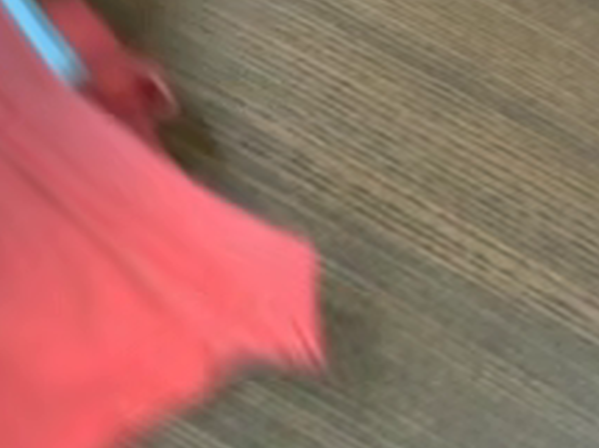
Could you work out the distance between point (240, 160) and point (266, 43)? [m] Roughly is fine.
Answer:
0.04 m.
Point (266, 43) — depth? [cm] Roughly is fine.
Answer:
29 cm.
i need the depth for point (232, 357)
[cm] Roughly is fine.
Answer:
27 cm.
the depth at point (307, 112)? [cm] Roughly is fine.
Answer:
29 cm.
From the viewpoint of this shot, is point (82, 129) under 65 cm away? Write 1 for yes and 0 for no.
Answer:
1
